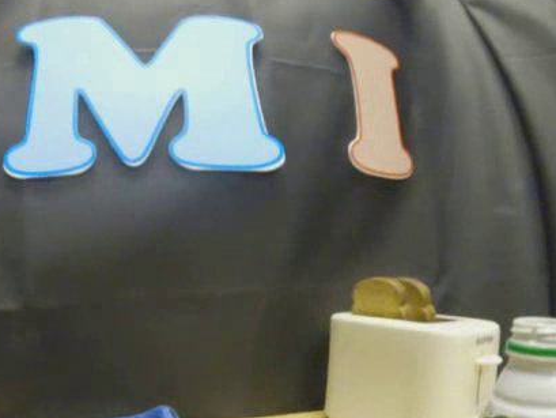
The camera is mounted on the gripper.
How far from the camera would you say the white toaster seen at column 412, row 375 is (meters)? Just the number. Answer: 0.425
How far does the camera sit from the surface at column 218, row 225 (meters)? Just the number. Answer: 0.588
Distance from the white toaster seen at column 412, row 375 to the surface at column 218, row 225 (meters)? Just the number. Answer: 0.333
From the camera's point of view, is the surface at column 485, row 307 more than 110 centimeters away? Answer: No.
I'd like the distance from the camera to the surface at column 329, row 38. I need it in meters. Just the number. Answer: 0.752
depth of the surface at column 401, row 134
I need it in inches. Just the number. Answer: 29.6
